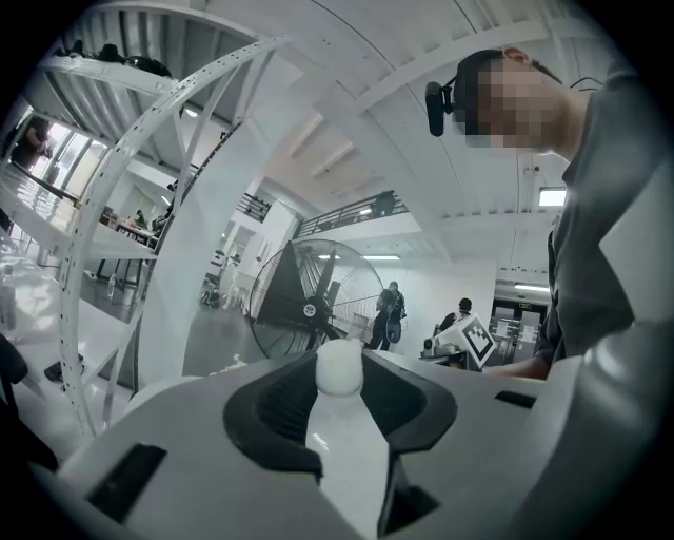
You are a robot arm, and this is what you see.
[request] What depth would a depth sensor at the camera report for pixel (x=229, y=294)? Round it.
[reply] 2.6 metres.
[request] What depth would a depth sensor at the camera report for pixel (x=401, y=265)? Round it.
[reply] 3.5 metres.
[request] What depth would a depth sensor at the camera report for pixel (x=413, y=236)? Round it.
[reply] 2.6 metres.
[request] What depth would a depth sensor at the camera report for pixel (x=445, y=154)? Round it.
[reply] 1.2 metres.
